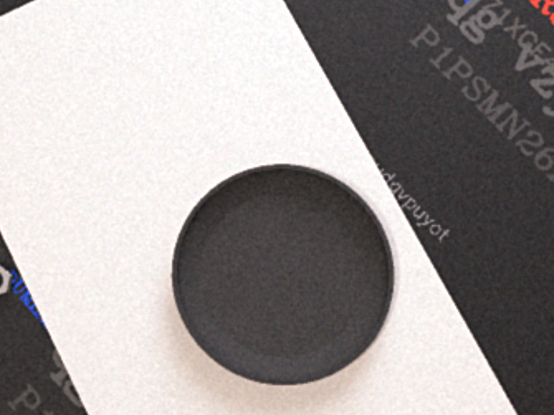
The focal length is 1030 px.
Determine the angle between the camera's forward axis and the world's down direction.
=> 12 degrees
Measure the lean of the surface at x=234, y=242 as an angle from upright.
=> 90 degrees
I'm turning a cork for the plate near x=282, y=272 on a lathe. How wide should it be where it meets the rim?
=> 134 mm
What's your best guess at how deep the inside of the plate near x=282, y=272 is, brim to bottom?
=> 12 mm
